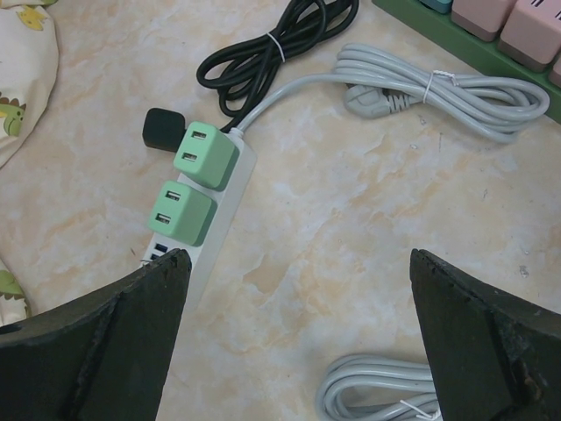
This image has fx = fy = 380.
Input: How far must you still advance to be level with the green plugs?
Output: 91 millimetres
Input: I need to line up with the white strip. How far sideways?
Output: 59 millimetres left
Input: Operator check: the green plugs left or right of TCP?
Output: Left
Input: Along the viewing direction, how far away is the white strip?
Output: 324 millimetres
